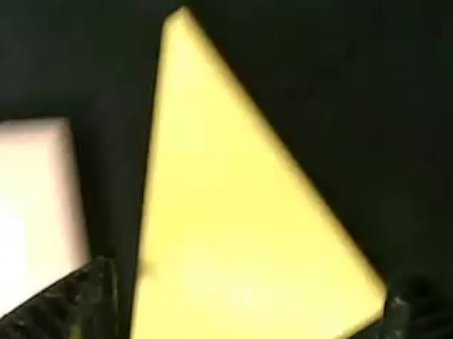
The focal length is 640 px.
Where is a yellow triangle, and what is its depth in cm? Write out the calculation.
Pixel: (253, 282)
Opposite edges: (140, 239), (366, 262)
Span in pixels = sqrt((366 - 140)^2 + (262 - 239)^2) = 227 px
Physical span ≈ 4.7 cm
Distance from the camera = focal length * physical span / span in pixels = 640 * 4.7 / 227 = 13.3 cm
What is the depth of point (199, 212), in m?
0.131
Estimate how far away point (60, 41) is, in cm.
11.9
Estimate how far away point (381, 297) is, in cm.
13.4
